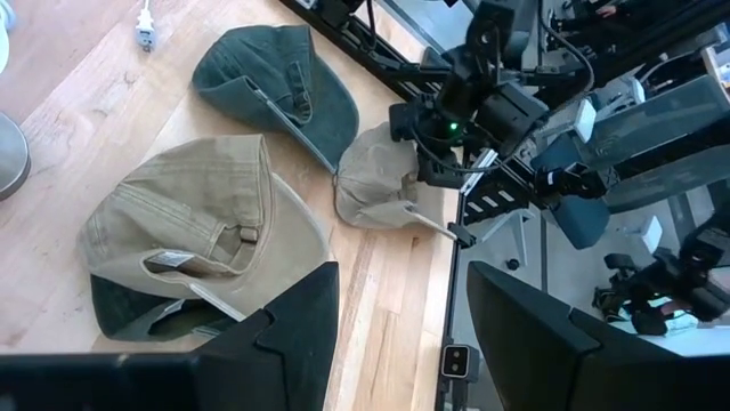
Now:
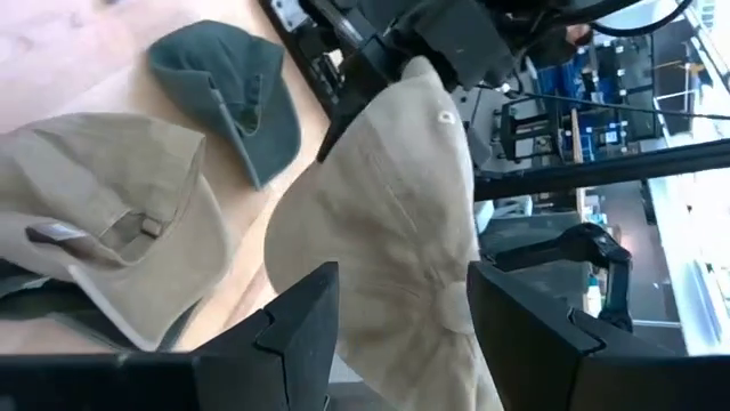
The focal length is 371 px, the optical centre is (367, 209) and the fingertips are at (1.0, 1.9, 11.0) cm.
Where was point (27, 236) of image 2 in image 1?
[149, 269]
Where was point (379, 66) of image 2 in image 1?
out of view
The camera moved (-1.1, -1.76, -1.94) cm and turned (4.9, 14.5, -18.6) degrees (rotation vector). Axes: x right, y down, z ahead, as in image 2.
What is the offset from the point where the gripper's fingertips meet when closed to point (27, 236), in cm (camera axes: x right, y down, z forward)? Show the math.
In image 1: (149, 269)
Lens distortion: small
Corrected for the turn = (149, 269) rotated by (-4.9, -14.5, 18.6) degrees = (-22, 211)
Shift in x = -22 − 27 = -49 px
Pixels from centre = -22 − 367 = -389 px
Depth = (focal length × move right − pixels from centre × move ahead) ÷ shift = (371 × (-1.1) − (-389) × (-1.94)) ÷ (-49) = (-408.1 − 754.66) ÷ (-49) = -1162.76 ÷ (-49) = 23.7 cm
Right of the camera ≈ -22.0 cm
Down from the camera ≈ 1.8 cm
Offset = (right, down, depth) − fingertips = (-22.0, 1.8, 23.7) − (1.0, 1.9, 11.0) = (-23.0, -0.1, 12.7) cm
If I closed now, would that point be between the fingertips? no
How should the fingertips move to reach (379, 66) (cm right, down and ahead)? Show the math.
In image 1: out of view, so can't triangulate
Depth ≈ 24.6 cm
Right of the camera = (x − centre x) × depth ÷ focal length = (379 − 367) × 24.6 ÷ 371 = 0.8 cm
Down from the camera = (y − centre y) × depth ÷ focal length = (66 − 209) × 24.6 ÷ 371 = -9.5 cm
Offset = (right, down, depth) − fingertips = (0.8, -9.5, 24.6) − (1.0, 1.9, 11.0) = (-0.2, -11.4, 13.6) cm
If I closed now, would that point be between the fingertips? no
